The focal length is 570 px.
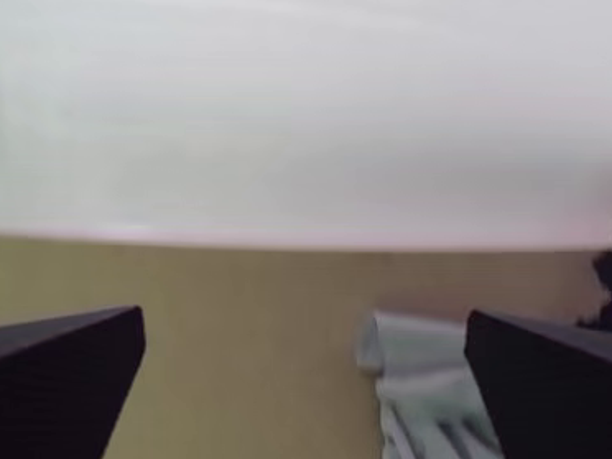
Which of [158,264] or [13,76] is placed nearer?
[13,76]

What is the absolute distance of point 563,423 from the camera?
0.072 m

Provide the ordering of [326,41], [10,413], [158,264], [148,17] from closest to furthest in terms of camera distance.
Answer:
[10,413] < [148,17] < [326,41] < [158,264]

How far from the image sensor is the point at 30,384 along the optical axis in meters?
0.067

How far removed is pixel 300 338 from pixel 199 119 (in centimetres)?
21.1

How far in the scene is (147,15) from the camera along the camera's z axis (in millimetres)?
390

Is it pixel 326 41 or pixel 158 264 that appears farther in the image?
pixel 158 264

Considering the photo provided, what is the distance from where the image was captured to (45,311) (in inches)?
17.62

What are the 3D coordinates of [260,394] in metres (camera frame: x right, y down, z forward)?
(-0.037, 0.137, 0.458)

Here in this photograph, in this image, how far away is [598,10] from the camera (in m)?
0.472

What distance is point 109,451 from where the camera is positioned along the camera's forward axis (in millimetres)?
386

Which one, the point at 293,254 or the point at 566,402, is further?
the point at 293,254

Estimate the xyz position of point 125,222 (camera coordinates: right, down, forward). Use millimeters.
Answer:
(-174, -5, 534)

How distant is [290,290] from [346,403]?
0.124 m

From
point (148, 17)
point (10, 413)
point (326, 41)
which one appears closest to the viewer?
point (10, 413)

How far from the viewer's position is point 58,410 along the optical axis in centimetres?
7.4

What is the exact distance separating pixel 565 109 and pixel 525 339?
55.6cm

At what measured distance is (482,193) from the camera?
0.632 metres

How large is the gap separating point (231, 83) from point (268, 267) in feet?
0.612

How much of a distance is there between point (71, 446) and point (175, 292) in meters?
0.432

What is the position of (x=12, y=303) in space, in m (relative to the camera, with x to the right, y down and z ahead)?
(-0.251, 0.068, 0.441)

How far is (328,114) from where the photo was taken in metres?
0.500

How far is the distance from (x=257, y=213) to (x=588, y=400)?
510 millimetres
